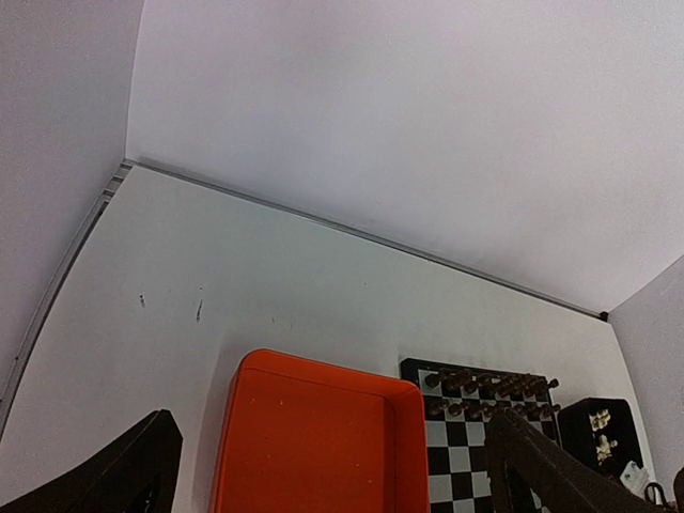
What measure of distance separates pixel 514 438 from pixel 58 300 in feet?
1.288

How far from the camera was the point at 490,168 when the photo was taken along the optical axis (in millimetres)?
479

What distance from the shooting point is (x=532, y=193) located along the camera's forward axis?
1.673 feet

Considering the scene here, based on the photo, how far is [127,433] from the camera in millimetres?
75

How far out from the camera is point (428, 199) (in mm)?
527

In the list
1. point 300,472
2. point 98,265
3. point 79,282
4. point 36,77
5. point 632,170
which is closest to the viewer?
point 36,77

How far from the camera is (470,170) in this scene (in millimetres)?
485

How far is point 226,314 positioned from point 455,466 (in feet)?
1.017

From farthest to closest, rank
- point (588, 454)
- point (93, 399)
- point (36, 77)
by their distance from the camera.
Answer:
point (588, 454) > point (93, 399) > point (36, 77)

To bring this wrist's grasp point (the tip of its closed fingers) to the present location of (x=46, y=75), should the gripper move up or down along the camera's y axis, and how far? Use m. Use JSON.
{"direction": "up", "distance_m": 0.192}

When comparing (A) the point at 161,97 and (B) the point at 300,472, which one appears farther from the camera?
(A) the point at 161,97

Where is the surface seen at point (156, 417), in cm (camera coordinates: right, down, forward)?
(-4.8, 4.5, 8.4)

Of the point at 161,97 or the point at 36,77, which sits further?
the point at 161,97

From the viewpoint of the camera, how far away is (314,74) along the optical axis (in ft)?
1.274

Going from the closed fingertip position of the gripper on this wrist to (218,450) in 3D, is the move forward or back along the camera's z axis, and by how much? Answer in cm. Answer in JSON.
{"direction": "forward", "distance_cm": 18.7}

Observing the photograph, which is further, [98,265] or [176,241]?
[176,241]

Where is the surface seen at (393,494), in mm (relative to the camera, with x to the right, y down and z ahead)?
(64, 251, 314)

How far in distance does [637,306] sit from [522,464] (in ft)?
3.249

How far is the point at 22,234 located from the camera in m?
0.244

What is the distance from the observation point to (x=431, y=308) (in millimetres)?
510

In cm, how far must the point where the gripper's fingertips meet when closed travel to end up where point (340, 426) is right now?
28.2

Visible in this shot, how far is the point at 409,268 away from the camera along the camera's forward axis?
21.47 inches

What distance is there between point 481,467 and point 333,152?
44.0 cm

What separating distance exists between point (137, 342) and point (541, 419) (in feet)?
1.773

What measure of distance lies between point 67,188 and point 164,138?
16.7cm

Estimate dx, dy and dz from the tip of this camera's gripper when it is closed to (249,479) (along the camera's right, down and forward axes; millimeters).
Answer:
(-73, 152, 183)

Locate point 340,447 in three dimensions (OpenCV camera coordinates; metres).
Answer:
(0.009, 0.197, 0.330)
